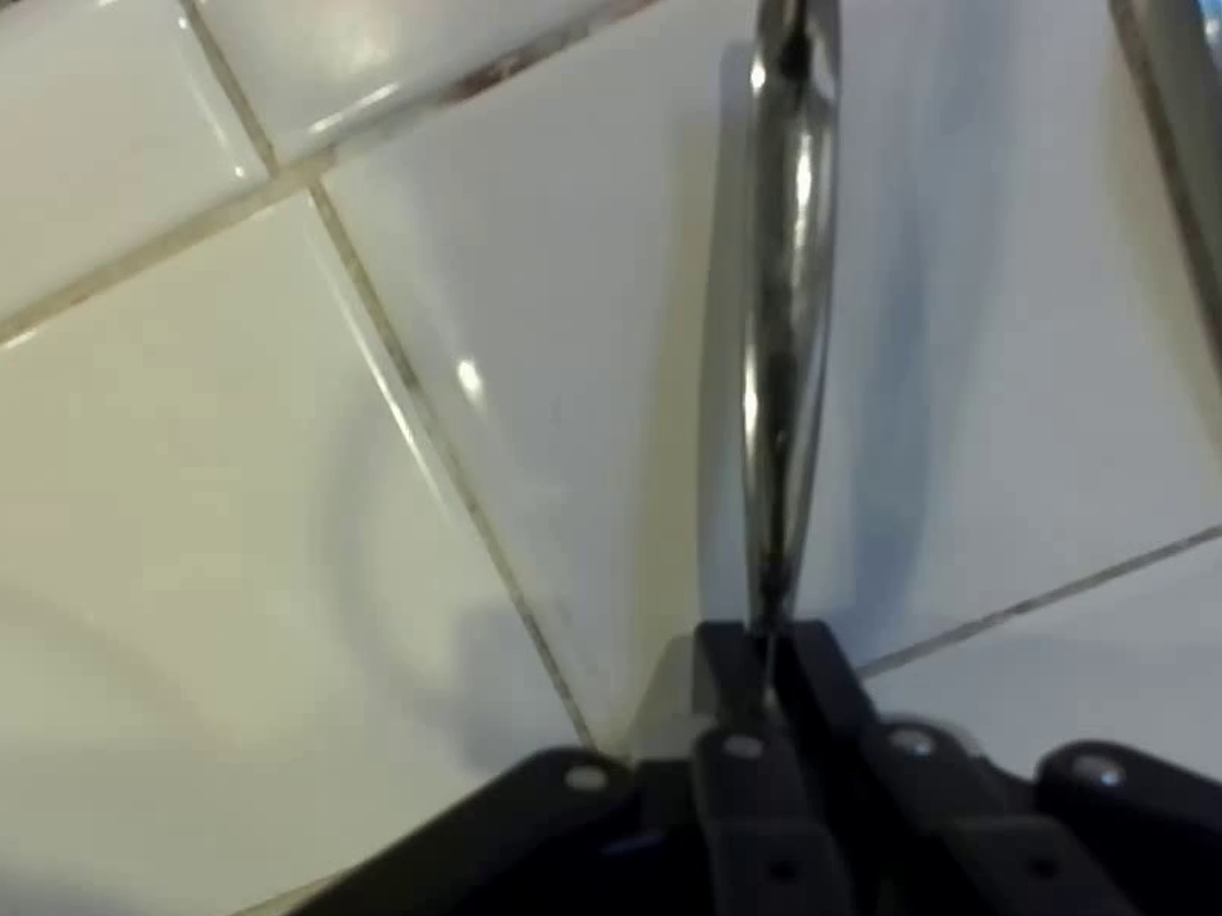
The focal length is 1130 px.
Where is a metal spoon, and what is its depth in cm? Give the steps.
Position in the image: (796, 43)
Edges: (745, 316), (826, 318)
Span in the image = sqrt((826 - 745)^2 + (318 - 316)^2) = 81 px
Real span ≈ 1.1 cm
Depth = focal length * real span / span in the image = 1130 * 1.1 / 81 = 15.3 cm
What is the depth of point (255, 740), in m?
0.192
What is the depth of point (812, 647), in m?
0.159
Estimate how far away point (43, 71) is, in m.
0.165
